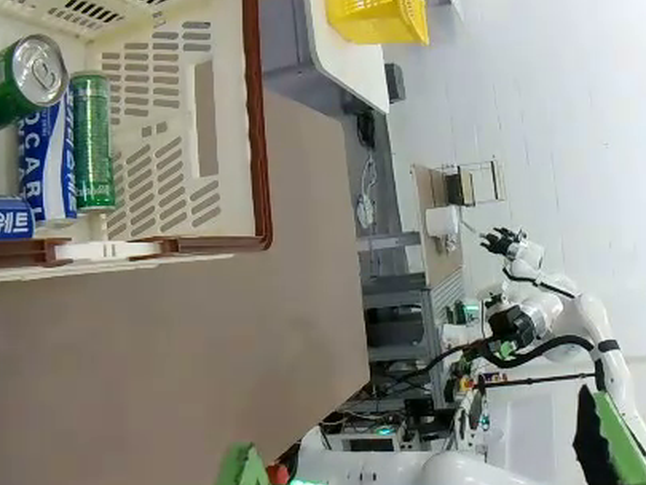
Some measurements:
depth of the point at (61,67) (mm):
369
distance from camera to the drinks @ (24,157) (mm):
456
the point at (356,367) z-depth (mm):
1225
